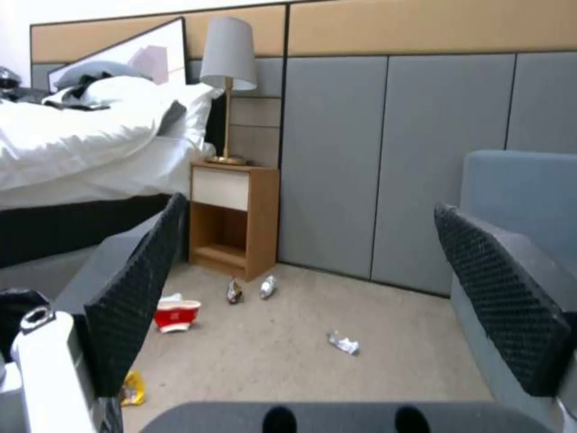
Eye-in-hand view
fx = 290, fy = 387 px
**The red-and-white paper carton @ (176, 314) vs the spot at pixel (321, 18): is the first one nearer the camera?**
Yes

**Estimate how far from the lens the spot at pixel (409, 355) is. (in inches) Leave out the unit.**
38.9

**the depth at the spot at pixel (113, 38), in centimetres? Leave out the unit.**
201.7

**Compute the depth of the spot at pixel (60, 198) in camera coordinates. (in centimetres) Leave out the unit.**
95.0

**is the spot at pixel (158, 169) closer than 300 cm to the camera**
Yes

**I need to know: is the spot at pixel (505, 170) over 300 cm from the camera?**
No

